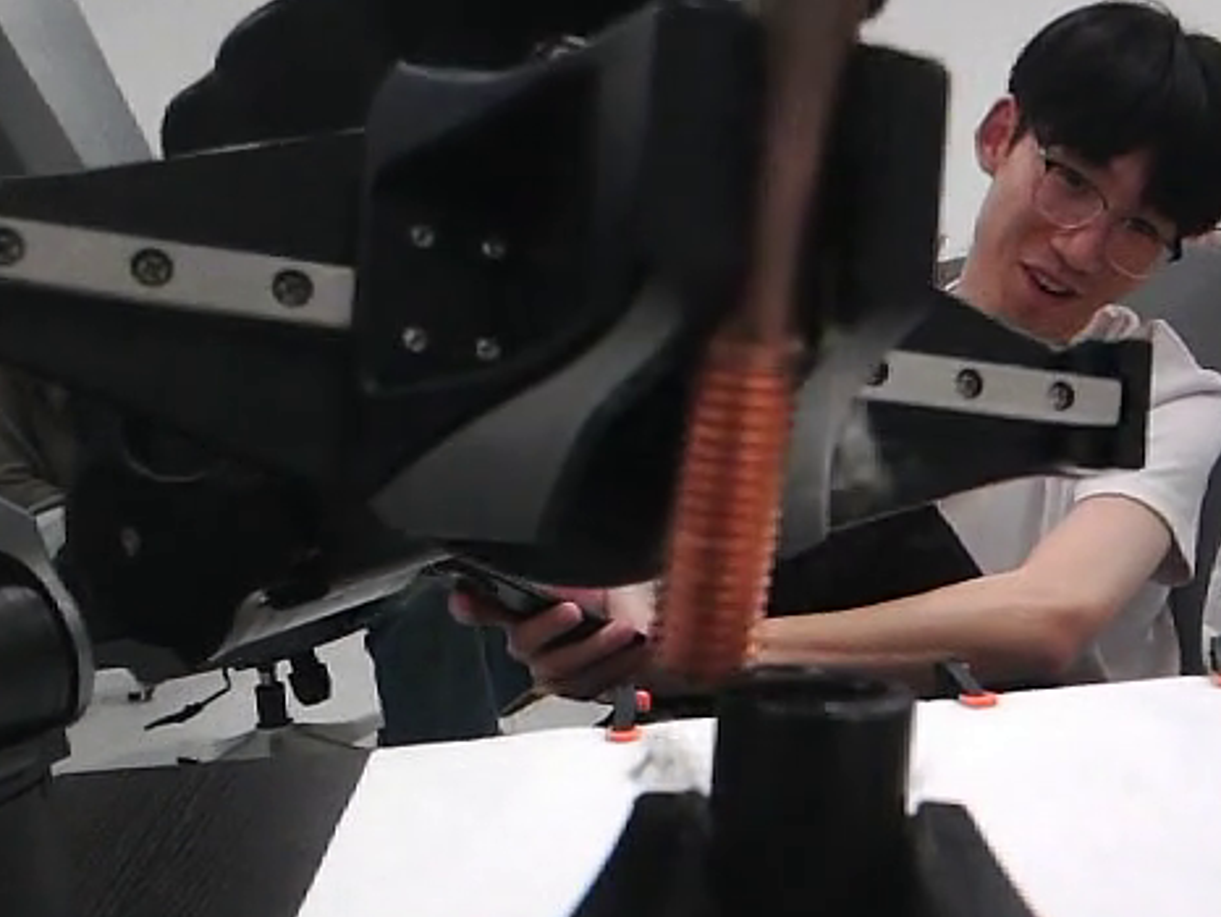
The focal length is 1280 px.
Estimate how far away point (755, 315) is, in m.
0.103
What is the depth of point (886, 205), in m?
0.101
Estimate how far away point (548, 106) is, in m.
0.120
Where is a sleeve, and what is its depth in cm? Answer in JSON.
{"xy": [787, 879], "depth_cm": 10.3}
